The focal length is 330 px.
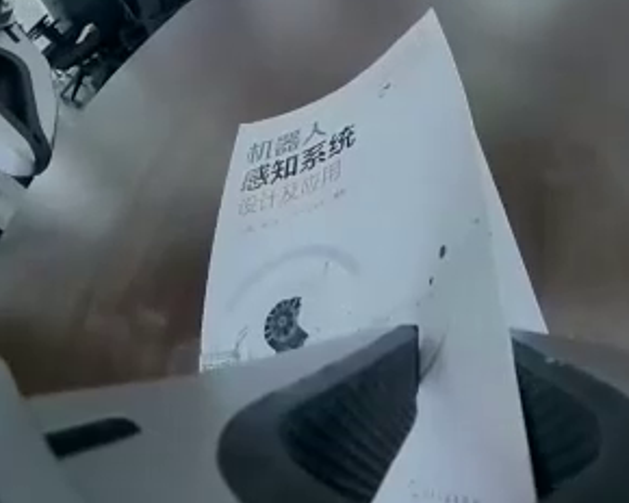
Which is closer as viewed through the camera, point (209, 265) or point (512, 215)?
point (512, 215)

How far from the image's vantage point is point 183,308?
0.23 metres

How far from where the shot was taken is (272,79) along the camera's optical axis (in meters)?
0.31

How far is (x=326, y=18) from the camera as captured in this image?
1.111ft

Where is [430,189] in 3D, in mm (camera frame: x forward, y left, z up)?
(192, -69, 37)

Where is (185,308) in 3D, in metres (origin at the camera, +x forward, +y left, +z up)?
(0.232, 0.085, -0.039)

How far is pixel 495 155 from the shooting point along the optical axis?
18.8 centimetres

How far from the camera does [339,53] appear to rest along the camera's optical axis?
0.971ft

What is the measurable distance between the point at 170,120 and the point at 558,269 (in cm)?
37.5

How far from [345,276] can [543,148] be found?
0.508ft

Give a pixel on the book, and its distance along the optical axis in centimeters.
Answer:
(306, 209), 22.4 centimeters

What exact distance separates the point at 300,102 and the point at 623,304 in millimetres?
284

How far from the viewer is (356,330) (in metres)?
0.18

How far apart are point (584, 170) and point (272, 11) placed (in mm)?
436

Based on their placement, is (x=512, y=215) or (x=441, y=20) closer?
(x=512, y=215)

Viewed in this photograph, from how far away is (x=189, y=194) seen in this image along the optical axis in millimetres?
278

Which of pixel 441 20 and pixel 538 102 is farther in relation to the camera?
pixel 441 20

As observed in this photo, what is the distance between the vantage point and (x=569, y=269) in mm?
145
